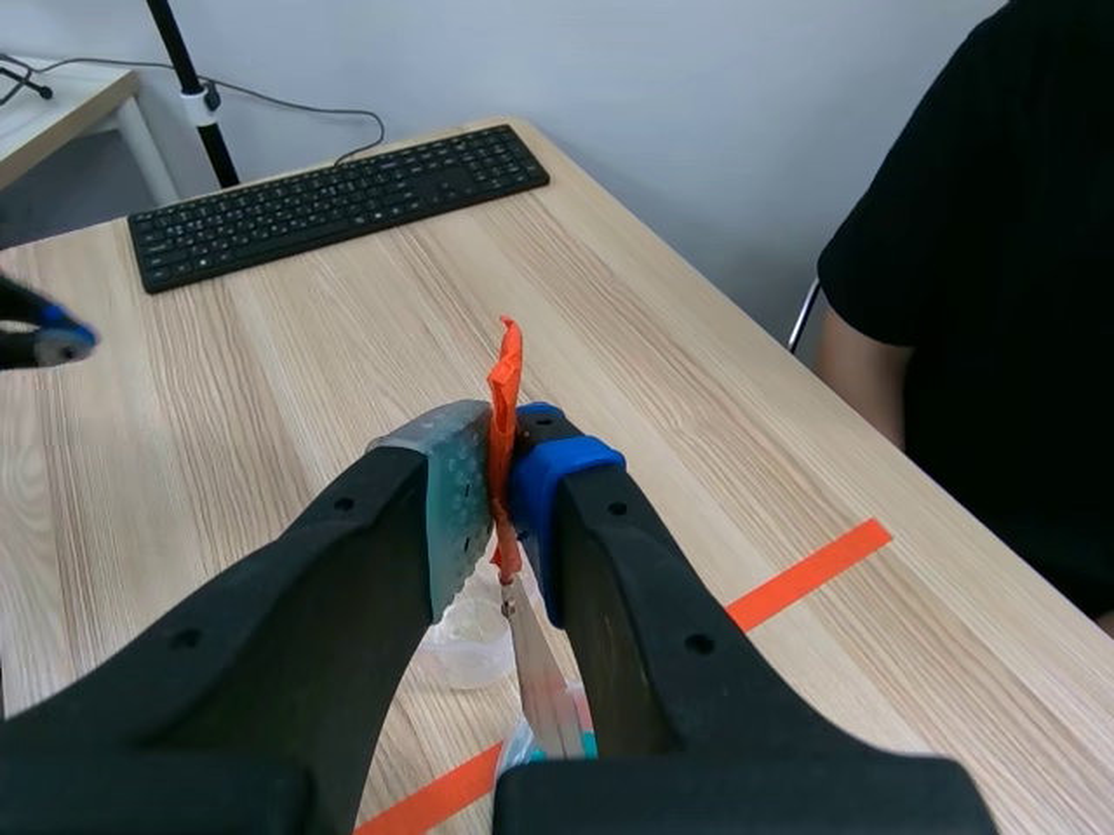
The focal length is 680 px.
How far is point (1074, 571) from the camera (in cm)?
53.9
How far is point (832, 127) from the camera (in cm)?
79.8
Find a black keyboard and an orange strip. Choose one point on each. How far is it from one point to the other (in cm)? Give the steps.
Black keyboard: pixel (202, 239), depth ~ 66.3 cm
Orange strip: pixel (465, 783), depth ~ 37.7 cm
Offset across the image ~ 48.4 cm
Depth offset = 66.3 - 37.7 = 28.6 cm
Distance = sqrt(offset across the image**2 + depth offset**2) = sqrt(48.4**2 + 28.6**2) = 56.2 cm
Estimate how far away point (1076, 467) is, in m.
0.506
